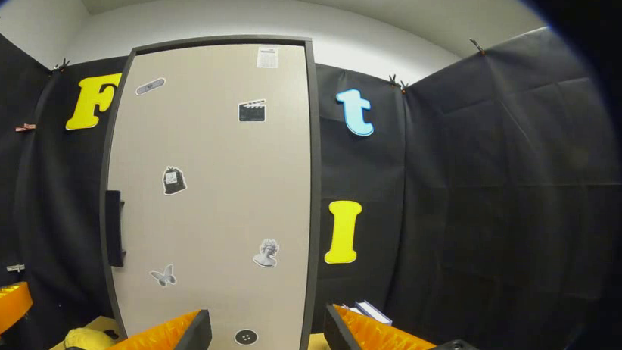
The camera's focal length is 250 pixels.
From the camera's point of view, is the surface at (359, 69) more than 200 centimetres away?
No
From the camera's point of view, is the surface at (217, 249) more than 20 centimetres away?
Yes
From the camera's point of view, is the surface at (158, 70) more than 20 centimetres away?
Yes
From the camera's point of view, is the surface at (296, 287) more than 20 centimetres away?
Yes
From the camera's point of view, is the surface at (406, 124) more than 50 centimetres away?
Yes
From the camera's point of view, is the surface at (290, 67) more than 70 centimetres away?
No
